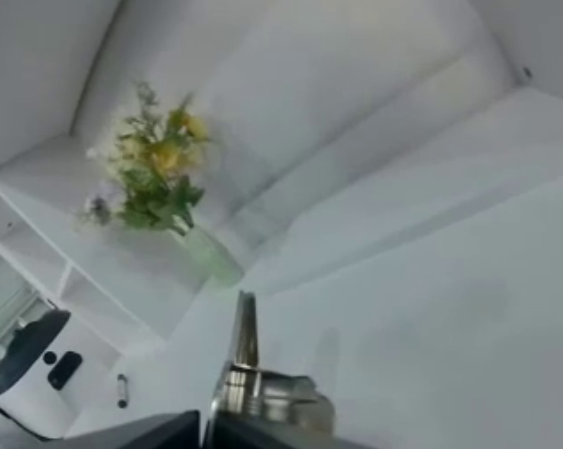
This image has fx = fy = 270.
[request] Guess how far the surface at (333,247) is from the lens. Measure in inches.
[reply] About 13.0 in.
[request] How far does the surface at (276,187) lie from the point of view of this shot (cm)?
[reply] Roughly 49.8 cm from the viewpoint.
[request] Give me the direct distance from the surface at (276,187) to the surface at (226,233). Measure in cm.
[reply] About 16.3 cm.
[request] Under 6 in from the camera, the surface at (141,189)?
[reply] No
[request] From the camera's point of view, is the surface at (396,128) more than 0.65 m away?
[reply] No
